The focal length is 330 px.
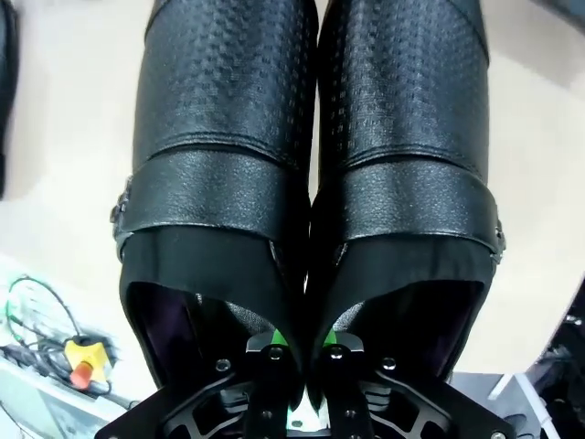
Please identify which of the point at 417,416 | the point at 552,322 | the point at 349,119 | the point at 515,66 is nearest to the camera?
the point at 417,416

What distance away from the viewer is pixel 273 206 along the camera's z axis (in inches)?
3.98

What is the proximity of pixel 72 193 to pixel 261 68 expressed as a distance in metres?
0.318

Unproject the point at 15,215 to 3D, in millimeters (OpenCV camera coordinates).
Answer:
(-371, -14, 329)

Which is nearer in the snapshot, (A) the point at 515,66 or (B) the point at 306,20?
(B) the point at 306,20

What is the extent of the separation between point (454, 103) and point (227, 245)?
0.089 meters

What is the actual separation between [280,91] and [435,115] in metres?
0.053

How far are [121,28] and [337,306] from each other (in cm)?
32.4

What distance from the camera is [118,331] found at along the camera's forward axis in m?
0.536

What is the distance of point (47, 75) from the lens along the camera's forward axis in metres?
0.270

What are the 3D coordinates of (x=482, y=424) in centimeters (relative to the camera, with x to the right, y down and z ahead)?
(4.9, 5.2, 6.5)

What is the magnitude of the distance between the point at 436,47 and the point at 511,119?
22.2cm

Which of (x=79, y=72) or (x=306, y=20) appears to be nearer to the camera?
(x=306, y=20)

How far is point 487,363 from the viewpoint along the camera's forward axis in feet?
1.118

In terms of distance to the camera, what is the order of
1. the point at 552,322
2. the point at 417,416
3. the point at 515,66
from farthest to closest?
the point at 552,322, the point at 515,66, the point at 417,416

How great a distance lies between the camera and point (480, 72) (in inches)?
4.19

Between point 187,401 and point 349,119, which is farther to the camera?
point 349,119

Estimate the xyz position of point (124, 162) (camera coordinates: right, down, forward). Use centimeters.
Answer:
(-16.8, -6.3, 29.7)

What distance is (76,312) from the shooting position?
0.534 metres

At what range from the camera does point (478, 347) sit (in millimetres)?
334

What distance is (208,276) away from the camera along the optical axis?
0.089m

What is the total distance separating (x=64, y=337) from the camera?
557 millimetres

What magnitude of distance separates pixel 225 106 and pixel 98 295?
357 millimetres
